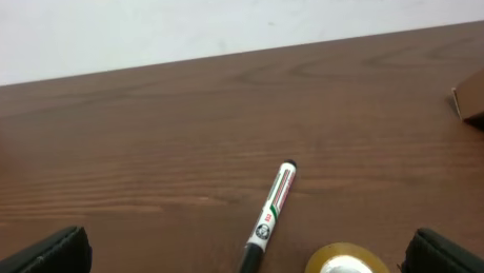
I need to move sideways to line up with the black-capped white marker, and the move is 1.1 cm to the right.
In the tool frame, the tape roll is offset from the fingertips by 6.7 cm to the right, 11.1 cm down and 9.8 cm forward.
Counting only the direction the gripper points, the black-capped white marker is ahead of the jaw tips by 12.4 cm.
